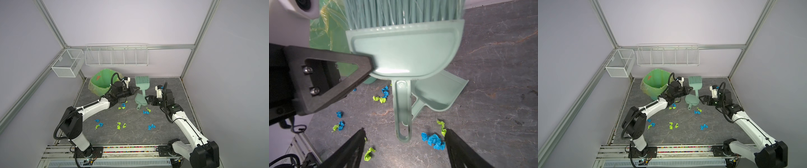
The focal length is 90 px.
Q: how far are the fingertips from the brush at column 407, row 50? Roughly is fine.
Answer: ~79 millimeters
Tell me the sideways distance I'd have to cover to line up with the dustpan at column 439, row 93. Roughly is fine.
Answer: Right: 110 millimeters
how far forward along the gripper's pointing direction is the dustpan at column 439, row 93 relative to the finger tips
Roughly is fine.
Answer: ~183 millimeters
